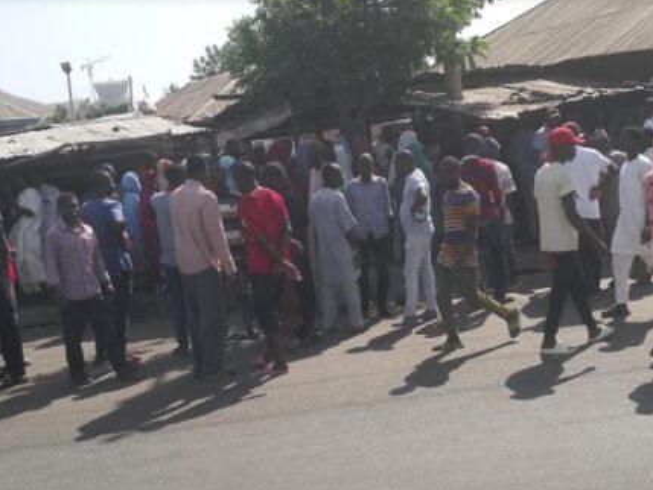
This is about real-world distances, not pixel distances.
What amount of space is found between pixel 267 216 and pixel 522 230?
6.27 meters

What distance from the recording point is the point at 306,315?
1069 centimetres

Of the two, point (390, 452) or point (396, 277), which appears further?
point (396, 277)

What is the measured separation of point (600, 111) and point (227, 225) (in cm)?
678

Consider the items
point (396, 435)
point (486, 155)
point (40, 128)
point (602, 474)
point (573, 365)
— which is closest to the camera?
point (602, 474)

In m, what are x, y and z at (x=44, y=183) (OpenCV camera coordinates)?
(-3.06, -0.67, 13.69)

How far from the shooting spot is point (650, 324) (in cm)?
995

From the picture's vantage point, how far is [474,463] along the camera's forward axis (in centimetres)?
656

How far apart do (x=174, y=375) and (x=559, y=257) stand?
10.4ft

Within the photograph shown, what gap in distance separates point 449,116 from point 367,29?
1499 mm

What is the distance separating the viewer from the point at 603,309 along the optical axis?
1096 cm

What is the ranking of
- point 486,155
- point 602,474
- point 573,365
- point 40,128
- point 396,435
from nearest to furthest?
point 602,474 → point 396,435 → point 573,365 → point 486,155 → point 40,128

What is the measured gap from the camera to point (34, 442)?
26.5 feet

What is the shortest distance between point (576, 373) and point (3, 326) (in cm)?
455

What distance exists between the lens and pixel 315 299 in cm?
1120

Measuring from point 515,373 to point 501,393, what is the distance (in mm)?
571

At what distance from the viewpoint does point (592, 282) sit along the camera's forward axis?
37.9 ft

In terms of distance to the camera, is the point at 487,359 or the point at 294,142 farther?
the point at 294,142

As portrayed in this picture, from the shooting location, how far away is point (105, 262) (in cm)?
1016

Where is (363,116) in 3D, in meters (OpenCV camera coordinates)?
(0.49, -1.71, 16.48)

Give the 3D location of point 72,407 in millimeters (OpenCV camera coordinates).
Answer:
(-1839, 1175, 9084)

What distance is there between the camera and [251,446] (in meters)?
7.36

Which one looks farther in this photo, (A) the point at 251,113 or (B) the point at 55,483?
(A) the point at 251,113
